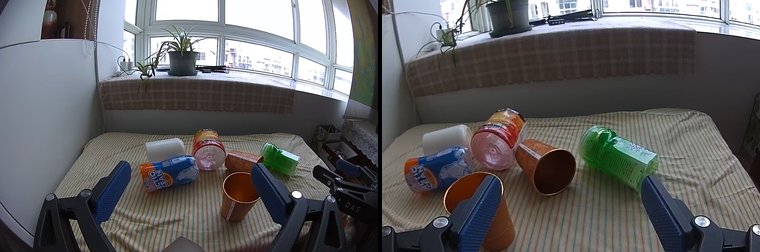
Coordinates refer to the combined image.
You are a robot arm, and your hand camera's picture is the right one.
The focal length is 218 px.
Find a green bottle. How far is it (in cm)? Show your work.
Location: (618, 157)
Opposite edges: (607, 173), (626, 140)
Size in pixels = √((626 − 607)² + (173 − 140)²) = 38 px
Actual size ≈ 5.6 cm
Distance from the camera = focal length × actual size / size in pixels = 218 × 5.6 / 38 = 32.1 cm
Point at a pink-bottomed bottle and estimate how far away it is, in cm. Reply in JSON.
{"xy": [496, 144], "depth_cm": 33.7}
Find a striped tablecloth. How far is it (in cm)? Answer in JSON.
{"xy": [611, 238], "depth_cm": 23.3}
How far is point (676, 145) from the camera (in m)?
0.367
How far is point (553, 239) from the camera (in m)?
0.238
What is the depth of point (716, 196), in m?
0.249
